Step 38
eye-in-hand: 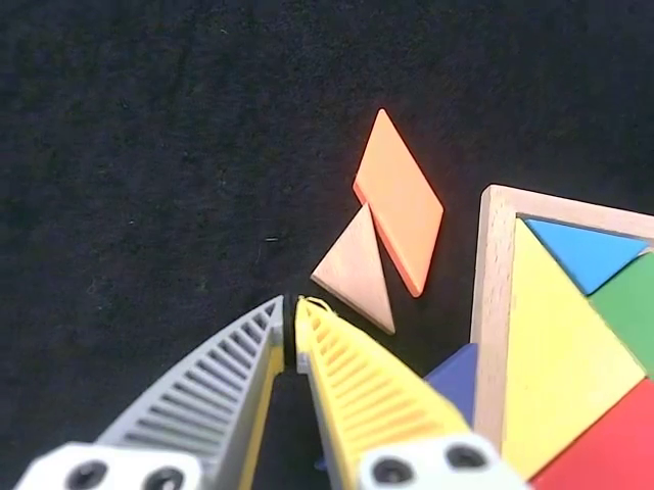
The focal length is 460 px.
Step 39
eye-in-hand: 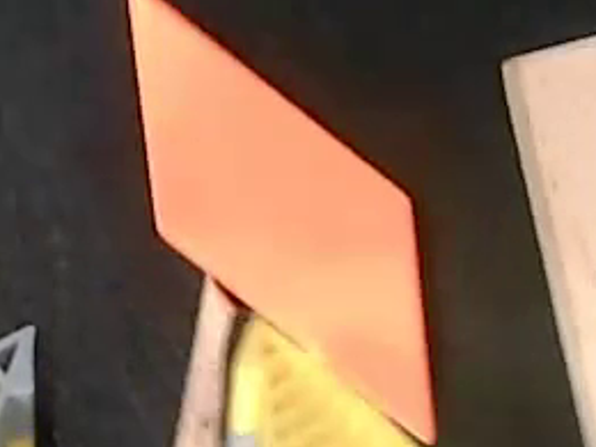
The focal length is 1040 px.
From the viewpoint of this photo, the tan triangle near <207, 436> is 15 cm away.
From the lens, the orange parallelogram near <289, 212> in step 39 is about 14 cm away.
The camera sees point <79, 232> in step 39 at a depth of 15 cm.
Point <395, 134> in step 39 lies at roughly 15 cm from the camera.
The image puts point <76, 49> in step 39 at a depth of 14 cm.
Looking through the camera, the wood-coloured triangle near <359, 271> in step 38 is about 16 cm away.
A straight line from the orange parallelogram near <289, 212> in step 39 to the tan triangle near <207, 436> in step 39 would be 3 cm long.
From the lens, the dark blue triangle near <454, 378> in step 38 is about 15 cm away.
